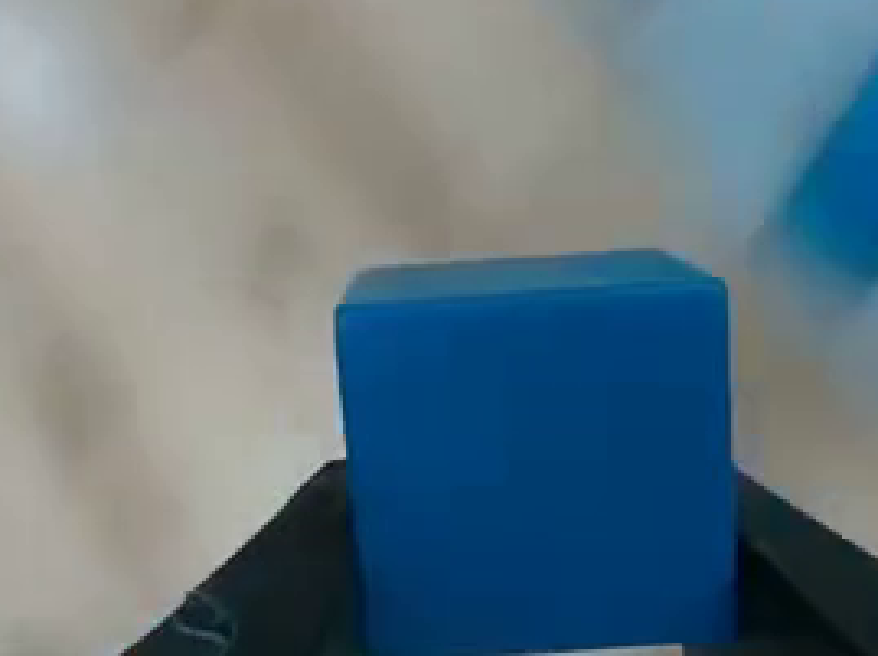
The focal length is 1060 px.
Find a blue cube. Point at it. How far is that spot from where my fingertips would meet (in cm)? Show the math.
Where the fingertips would meet: pixel (550, 519), depth ≈ 10.9 cm
Blue cube: pixel (533, 370), depth ≈ 8.0 cm
Ahead = object depth - fingertip depth = 8.0 - 10.9 = -2.9 cm
Right of the fingertips ≈ -0.4 cm
Down from the fingertips ≈ -1.6 cm
Total distance = sqrt(ahead^2 + right^2 + down^2) = sqrt((-2.9)^2 + (-0.4)^2 + (-1.6)^2) = 3.3 cm
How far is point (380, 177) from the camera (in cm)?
28.2
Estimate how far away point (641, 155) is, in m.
0.274
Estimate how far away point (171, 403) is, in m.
0.281
